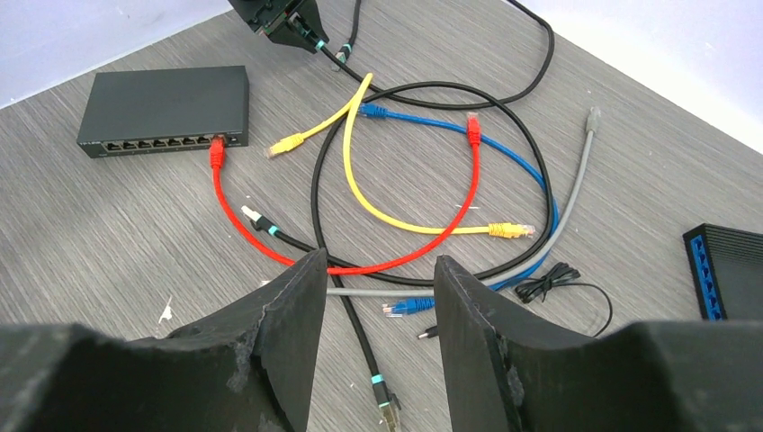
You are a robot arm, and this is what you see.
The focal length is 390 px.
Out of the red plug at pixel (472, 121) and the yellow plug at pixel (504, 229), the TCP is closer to the yellow plug.
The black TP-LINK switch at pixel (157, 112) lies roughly 36.3 centimeters from the fingertips.
